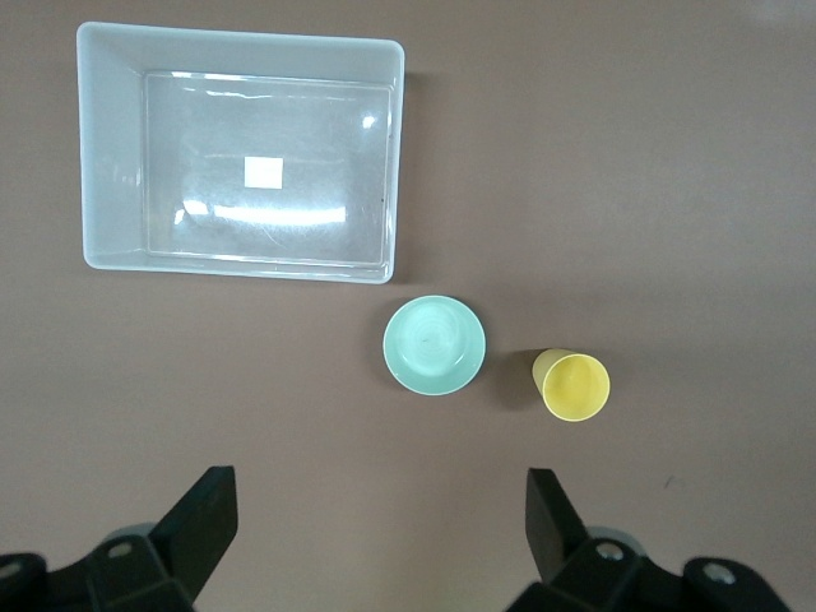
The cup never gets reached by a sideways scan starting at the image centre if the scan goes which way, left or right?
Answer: Left
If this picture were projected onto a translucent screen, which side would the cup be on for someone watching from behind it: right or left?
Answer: Left
